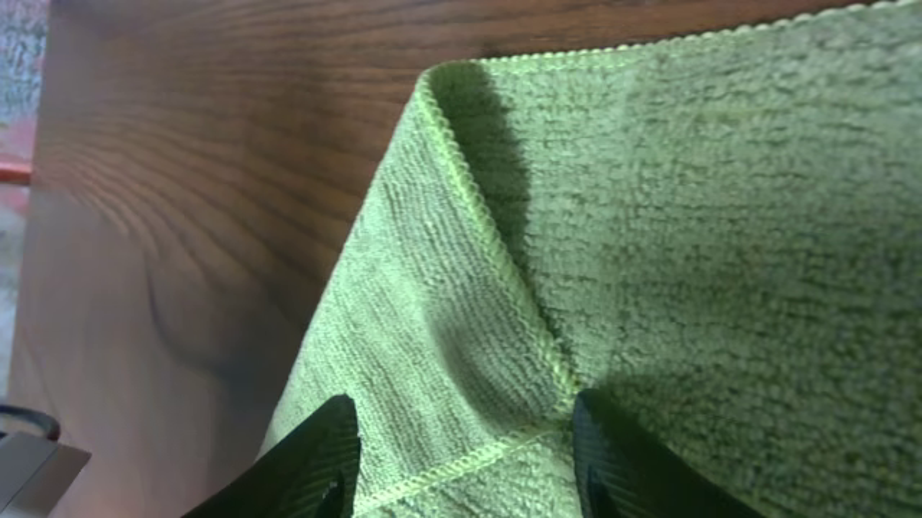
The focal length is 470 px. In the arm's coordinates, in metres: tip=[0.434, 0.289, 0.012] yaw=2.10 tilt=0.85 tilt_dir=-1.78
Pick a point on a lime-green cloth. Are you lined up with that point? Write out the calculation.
Lime-green cloth: pixel (638, 229)
Spot straight below the gripper: (498, 415)
Gap right in the picture ≈ 0.032 m
Gap up in the picture ≈ 0.040 m
Picture right, in the arm's axes = (cos(yaw), sin(yaw)) = (cos(2.10), sin(2.10)) = (-0.505, 0.863)
Picture up, in the arm's axes = (-sin(yaw), cos(yaw)) = (-0.863, -0.505)
Move = gap right × picture right + gap up × picture up = 0.032 × (-0.505, 0.863) + 0.040 × (-0.863, -0.505) = (-0.051, 0.007) m
New position = tip + move = (0.434, 0.289) + (-0.051, 0.007) = (0.383, 0.296) m
Length of the move = √((-0.051)² + 0.007²) = 0.051 m
Lined up (within 0.02 m)? 0.051 ≥ 0.02, so no
